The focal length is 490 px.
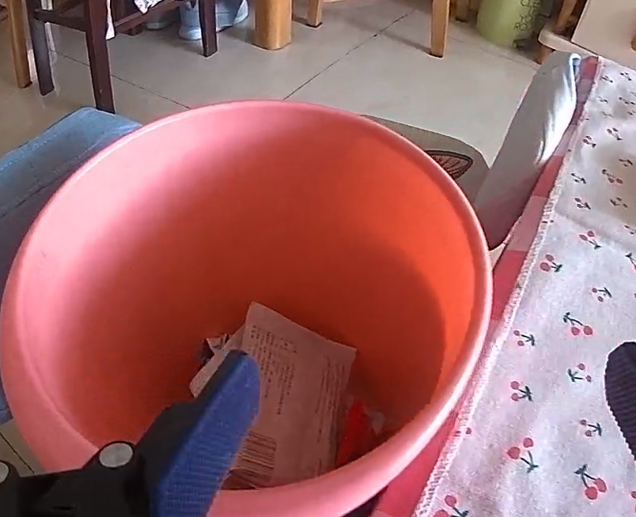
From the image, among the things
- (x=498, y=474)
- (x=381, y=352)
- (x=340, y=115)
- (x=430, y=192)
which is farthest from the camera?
(x=381, y=352)

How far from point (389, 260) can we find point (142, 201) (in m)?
0.148

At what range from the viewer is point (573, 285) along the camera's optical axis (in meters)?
0.247

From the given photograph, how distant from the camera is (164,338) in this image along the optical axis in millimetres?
316

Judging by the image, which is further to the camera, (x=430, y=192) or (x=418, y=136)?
(x=418, y=136)

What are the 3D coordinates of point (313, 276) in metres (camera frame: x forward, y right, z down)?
(0.334, -0.003, 0.012)

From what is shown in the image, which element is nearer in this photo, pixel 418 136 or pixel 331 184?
pixel 331 184

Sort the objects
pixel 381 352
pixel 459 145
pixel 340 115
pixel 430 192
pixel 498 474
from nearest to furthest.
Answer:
1. pixel 498 474
2. pixel 430 192
3. pixel 340 115
4. pixel 381 352
5. pixel 459 145

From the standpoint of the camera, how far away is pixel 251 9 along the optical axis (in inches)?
54.96

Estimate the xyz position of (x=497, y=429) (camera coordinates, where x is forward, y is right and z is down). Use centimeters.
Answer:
(19.7, 7.6, 7.8)

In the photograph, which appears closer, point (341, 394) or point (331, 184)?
point (331, 184)

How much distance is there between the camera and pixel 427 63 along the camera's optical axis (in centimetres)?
131.1

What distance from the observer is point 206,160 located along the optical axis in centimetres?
27.5

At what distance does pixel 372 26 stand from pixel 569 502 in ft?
5.092

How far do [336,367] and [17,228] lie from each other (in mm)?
250

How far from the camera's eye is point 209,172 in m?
0.279

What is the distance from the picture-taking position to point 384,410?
13.53 inches

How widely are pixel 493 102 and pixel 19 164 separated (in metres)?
1.197

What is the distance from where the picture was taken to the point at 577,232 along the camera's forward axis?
0.274m

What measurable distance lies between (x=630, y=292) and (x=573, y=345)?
6.2cm

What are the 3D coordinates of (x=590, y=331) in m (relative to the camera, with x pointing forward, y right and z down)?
(0.228, 0.143, 0.042)

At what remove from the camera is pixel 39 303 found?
193 millimetres

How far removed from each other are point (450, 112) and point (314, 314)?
38.06 inches
